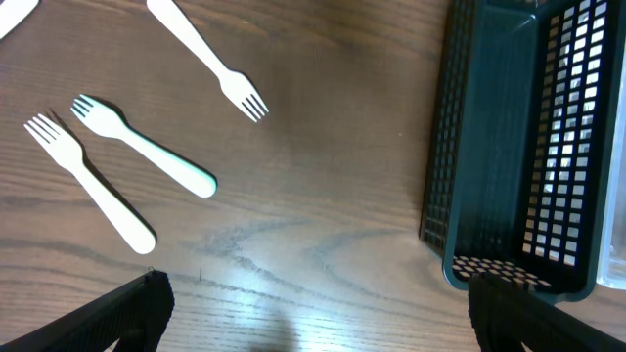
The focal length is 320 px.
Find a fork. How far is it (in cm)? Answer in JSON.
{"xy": [64, 148], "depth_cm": 30.2}
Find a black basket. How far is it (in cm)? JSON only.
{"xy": [533, 58], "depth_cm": 33.9}
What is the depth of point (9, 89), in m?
0.300
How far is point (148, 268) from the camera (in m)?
0.310
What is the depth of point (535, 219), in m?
0.309
